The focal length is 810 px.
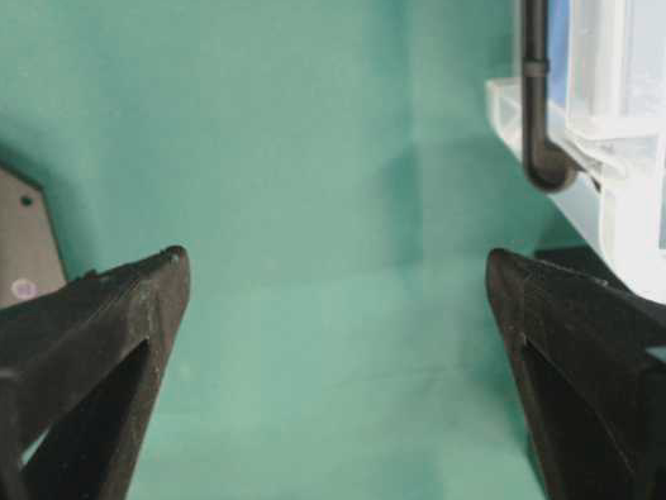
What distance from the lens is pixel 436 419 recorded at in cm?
47.2

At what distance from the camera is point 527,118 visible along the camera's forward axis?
0.300 metres

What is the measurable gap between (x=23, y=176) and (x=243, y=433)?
0.188 metres

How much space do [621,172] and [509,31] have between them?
16.3cm

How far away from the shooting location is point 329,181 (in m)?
0.404

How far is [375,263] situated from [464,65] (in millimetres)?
112

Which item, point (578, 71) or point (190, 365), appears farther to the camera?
point (190, 365)

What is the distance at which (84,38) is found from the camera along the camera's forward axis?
0.363m

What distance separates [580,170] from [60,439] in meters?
0.211

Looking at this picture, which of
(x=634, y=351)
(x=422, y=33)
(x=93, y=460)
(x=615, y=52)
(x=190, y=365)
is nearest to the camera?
(x=634, y=351)

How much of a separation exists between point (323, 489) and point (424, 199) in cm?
19.1

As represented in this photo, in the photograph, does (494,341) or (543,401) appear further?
(494,341)

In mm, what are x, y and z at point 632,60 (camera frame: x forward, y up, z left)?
(226, 54, -84)

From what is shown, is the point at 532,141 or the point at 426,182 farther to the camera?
the point at 426,182

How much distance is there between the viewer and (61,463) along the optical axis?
12.9 cm

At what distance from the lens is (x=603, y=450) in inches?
5.09

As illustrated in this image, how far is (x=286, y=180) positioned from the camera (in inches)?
15.80

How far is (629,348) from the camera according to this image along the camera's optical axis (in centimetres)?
10.3

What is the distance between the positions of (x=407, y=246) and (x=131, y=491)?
0.217 meters

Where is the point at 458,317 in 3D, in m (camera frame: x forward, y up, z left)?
(0.445, -0.037, -0.069)

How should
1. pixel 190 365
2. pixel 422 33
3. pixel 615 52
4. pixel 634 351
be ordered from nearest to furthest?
pixel 634 351
pixel 615 52
pixel 422 33
pixel 190 365

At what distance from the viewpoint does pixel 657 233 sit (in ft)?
0.814

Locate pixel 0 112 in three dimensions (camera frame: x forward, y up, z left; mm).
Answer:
(373, 64, 155)
